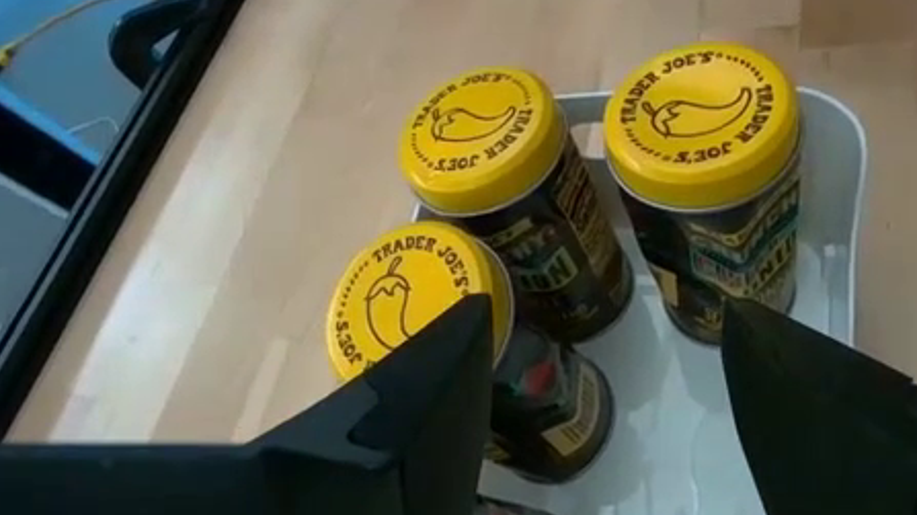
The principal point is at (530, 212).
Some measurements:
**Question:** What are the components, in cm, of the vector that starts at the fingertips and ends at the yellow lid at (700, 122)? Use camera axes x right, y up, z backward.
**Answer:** (3.2, 4.1, -5.5)

